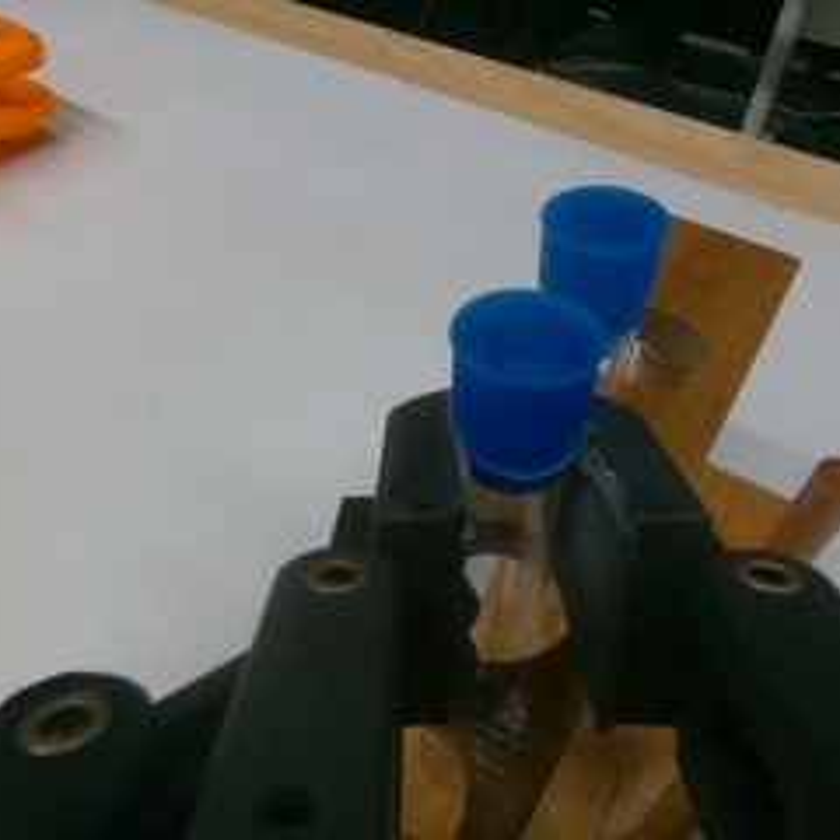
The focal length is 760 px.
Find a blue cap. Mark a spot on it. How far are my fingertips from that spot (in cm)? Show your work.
Where the fingertips would meet: at (492, 463), depth ~ 11.2 cm
Blue cap: at (530, 341), depth ~ 7.6 cm
Ahead = object depth - fingertip depth = 7.6 - 11.2 = -3.6 cm
Right of the fingertips ~ 0.1 cm
Down from the fingertips ~ -1.4 cm
Straight-line distance = sqrt(ahead**2 + right**2 + down**2) = sqrt((-3.6)**2 + 0.1**2 + (-1.4)**2) = 3.9 cm
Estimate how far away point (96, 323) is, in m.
0.27
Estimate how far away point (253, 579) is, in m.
0.20
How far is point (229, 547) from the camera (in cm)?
20.8
